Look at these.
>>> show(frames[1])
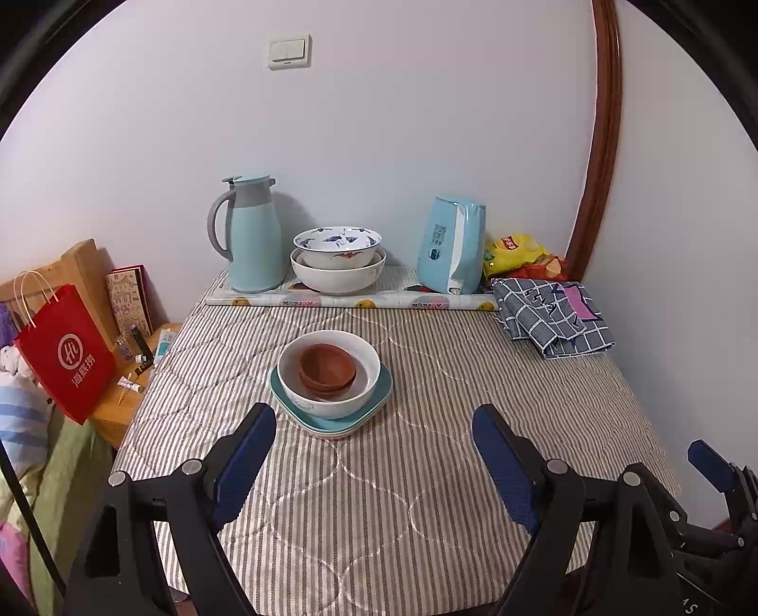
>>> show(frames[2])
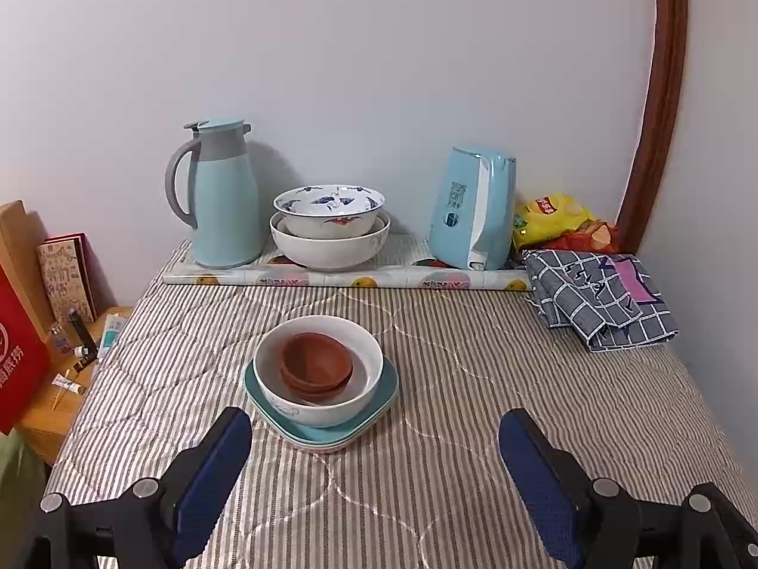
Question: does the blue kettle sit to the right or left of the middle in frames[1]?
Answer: Left.

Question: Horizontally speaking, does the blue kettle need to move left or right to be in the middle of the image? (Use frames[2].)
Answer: Right.

